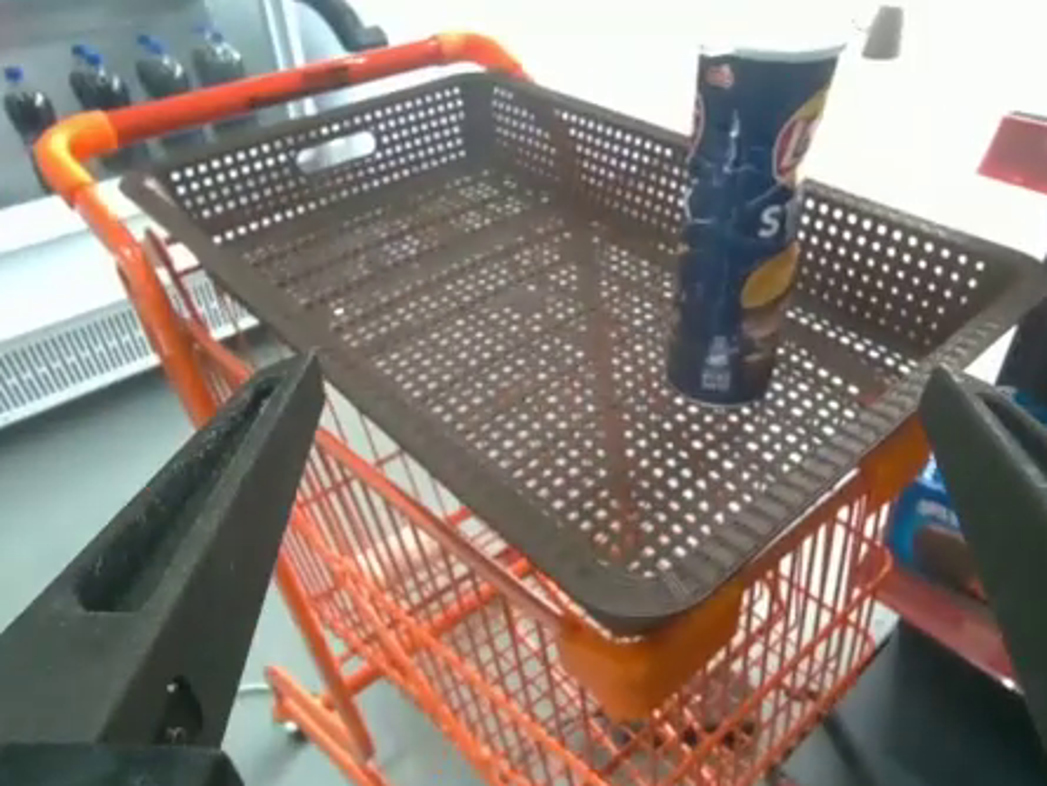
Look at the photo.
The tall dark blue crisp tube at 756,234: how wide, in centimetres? 5.4
